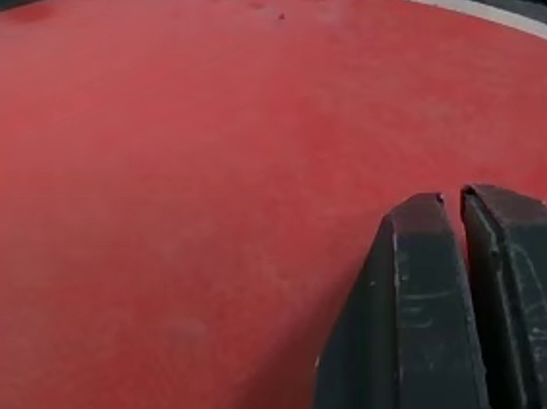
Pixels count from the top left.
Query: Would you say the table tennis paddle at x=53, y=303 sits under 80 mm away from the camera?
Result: No
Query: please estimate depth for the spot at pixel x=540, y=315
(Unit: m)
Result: 0.067 m
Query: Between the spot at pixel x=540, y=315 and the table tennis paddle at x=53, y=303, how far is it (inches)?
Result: 2.8 in
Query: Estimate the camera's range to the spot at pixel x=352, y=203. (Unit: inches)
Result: 4.5 in
